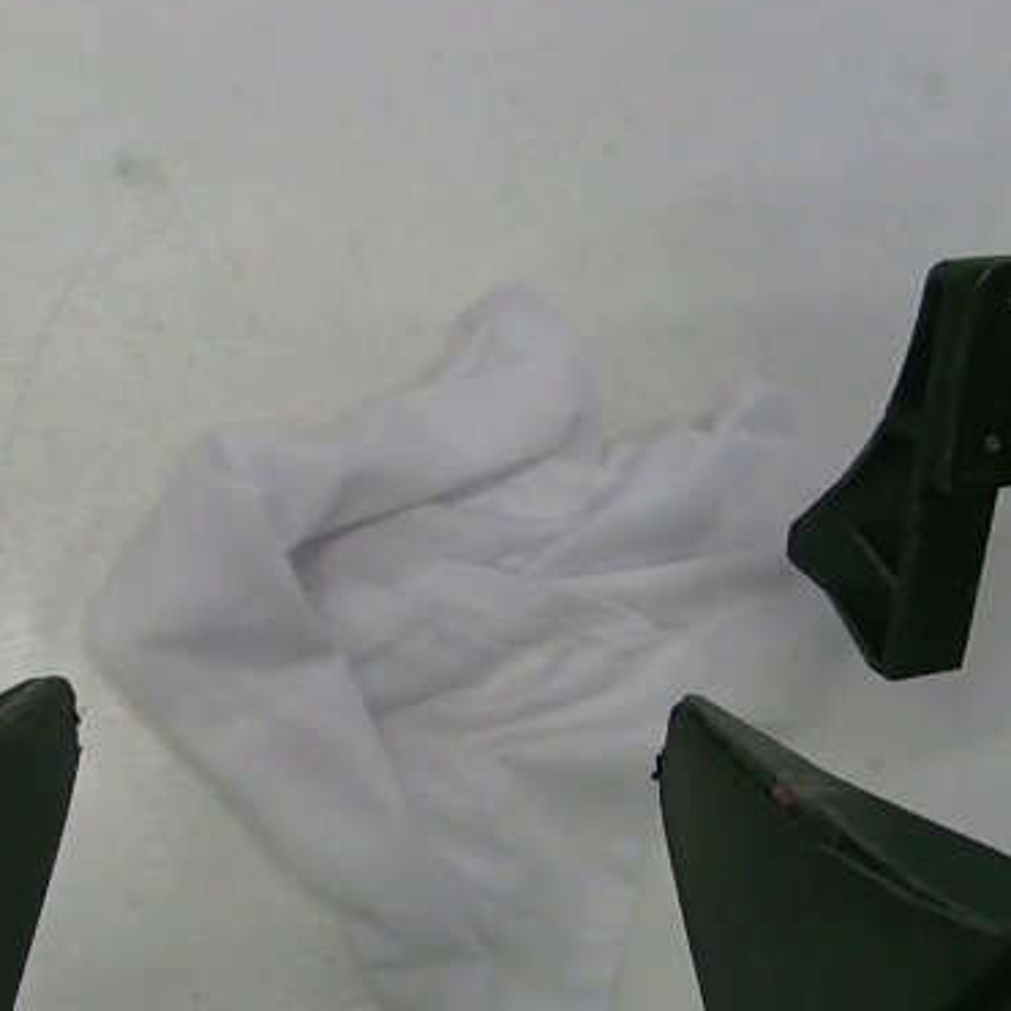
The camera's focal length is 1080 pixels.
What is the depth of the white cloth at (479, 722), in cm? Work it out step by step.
Real span: about 24.6 cm
Edges: (289, 867), (770, 501)
Span in the image = sqrt((770 - 289)^2 + (867 - 501)^2) = 604 px
Depth = focal length * real span / span in the image = 1080 * 24.6 / 604 = 44.0 cm
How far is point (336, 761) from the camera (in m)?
0.39
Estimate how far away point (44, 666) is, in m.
0.38
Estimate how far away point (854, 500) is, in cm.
27.7
